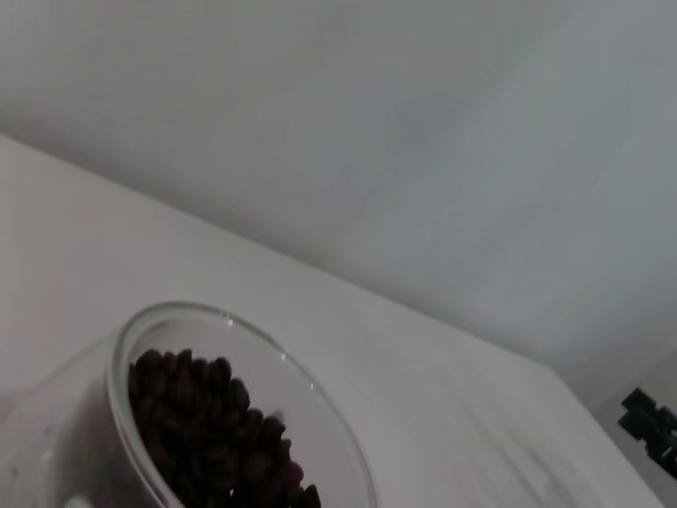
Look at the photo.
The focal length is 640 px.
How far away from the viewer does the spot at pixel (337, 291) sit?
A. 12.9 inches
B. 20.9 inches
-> B
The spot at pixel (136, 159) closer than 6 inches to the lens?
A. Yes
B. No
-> B
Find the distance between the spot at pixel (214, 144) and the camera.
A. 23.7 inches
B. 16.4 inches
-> B
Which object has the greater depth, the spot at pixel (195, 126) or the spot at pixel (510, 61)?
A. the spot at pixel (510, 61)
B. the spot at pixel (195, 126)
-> A
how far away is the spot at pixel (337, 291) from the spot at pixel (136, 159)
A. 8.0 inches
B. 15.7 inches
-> A
